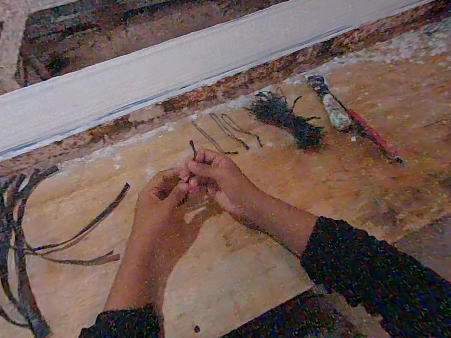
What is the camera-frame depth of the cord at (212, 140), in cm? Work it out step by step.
Edges: (190, 121), (237, 154)
Actual size parallel to the image plane ≈ 11.6 cm
Size in pixels = sqrt((237 - 190)^2 + (154 - 121)^2) = 57 px
Focal length ≈ 260 px
Depth = focal length * actual size / size in pixels = 260 * 11.6 / 57 = 52.9 cm
